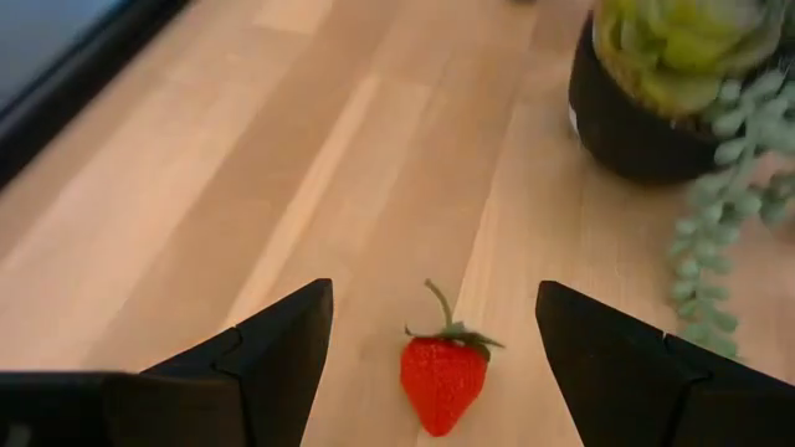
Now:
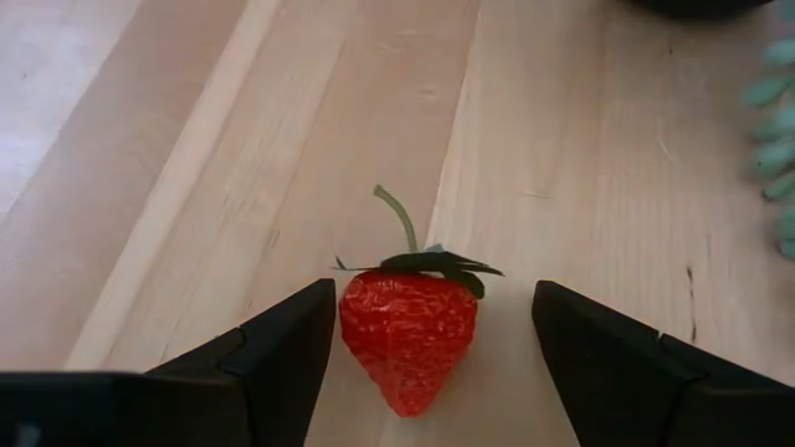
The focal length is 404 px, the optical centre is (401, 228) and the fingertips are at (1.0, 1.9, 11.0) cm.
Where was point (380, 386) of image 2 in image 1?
[423, 413]
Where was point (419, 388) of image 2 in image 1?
[450, 416]
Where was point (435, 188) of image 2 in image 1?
[460, 280]
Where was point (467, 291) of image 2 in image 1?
[480, 356]
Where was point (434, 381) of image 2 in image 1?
[459, 414]
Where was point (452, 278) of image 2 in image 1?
[471, 347]
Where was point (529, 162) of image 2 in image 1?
[526, 269]
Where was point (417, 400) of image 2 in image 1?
[447, 424]
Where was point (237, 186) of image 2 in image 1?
[322, 262]
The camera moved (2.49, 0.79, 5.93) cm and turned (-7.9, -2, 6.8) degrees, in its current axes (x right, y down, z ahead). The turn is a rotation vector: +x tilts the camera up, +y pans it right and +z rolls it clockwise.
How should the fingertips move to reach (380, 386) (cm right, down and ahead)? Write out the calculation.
Match in image 1: (423, 413)
Lens distortion: small
Without the rotation = (423, 413) rotated by (7.9, 2, -6.8) degrees = (453, 345)
Disparity in x = 453 − 380 = 73 px
Pixels from centre = 453 − 401 = 52 px
Depth = (focal length × move right − pixels from centre × move ahead) ÷ disparity = (404 × 2.49 − 52 × 5.93) ÷ 73 = (1005.96 − 308.36) ÷ 73 = 697.6 ÷ 73 = 9.6 cm
Right of the camera = (x − centre x) × depth ÷ focal length = (380 − 401) × 9.6 ÷ 404 = -0.5 cm
Down from the camera = (y − centre y) × depth ÷ focal length = (386 − 228) × 9.6 ÷ 404 = 3.8 cm
From the fingertips = (right, down, depth) − fingertips = (-0.5, 3.8, 9.6) − (1.0, 1.9, 11.0) = (-1.5, 1.9, -1.4) cm
Between the fingers? maybe
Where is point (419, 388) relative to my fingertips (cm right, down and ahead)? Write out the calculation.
Match in image 1: (450, 416)
Lens distortion: small
Without the rotation = (450, 416) rotated by (7.9, 2, -6.8) degrees = (479, 345)
Disparity in x = 479 − 419 = 60 px
Pixels from centre = 479 − 401 = 78 px
Depth = (focal length × move right − pixels from centre × move ahead) ÷ disparity = (404 × 2.49 − 78 × 5.93) ÷ 60 = (1005.96 − 462.54) ÷ 60 = 543.42 ÷ 60 = 9.1 cm
Right of the camera = (x − centre x) × depth ÷ focal length = (419 − 401) × 9.1 ÷ 404 = 0.4 cm
Down from the camera = (y − centre y) × depth ÷ focal length = (388 − 228) × 9.1 ÷ 404 = 3.6 cm
From the fingertips = (right, down, depth) − fingertips = (0.4, 3.6, 9.1) − (1.0, 1.9, 11.0) = (-0.6, 1.7, -1.9) cm
Between the fingers? yes
